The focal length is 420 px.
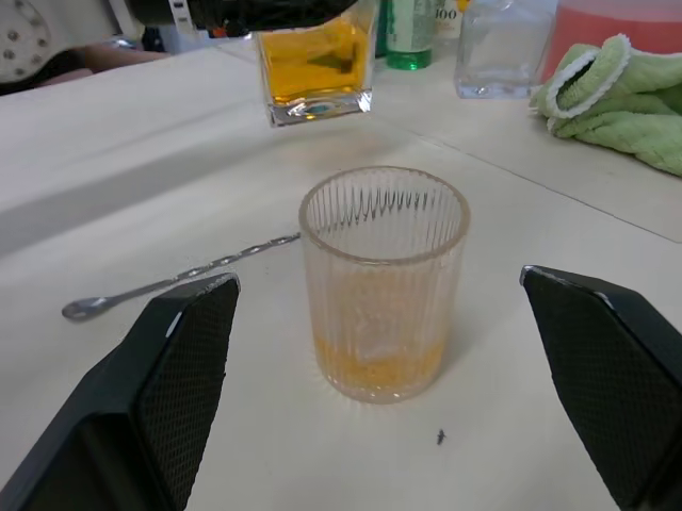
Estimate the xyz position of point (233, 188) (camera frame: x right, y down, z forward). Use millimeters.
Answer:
(-92, -54, 352)

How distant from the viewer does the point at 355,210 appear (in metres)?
0.20

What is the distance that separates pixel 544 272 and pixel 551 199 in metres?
0.27

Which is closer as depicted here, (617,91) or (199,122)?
(617,91)

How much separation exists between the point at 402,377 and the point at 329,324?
0.05m

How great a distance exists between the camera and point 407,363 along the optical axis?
19.0 centimetres

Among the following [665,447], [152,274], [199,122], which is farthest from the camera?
[199,122]

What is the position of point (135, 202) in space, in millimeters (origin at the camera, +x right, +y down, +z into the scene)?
(-170, -41, 340)

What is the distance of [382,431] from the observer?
0.642 feet

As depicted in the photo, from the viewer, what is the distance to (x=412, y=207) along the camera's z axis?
19.2 cm

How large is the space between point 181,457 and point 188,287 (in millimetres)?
31

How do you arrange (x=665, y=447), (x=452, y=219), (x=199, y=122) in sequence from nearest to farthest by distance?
(x=665, y=447) → (x=452, y=219) → (x=199, y=122)

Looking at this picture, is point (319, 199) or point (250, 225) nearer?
point (319, 199)

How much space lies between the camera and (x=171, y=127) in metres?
0.45

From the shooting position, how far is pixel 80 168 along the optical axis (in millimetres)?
382

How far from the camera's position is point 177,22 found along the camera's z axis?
27.3 cm

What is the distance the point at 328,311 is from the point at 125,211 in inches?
9.34

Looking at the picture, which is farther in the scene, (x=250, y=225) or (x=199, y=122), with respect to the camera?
(x=199, y=122)

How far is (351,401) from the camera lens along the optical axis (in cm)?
20.7

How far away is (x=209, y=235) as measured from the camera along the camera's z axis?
12.05 inches

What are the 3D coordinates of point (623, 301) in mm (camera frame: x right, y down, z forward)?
(49, 9, 71)

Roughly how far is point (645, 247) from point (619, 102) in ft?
0.51

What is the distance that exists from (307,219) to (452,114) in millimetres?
342
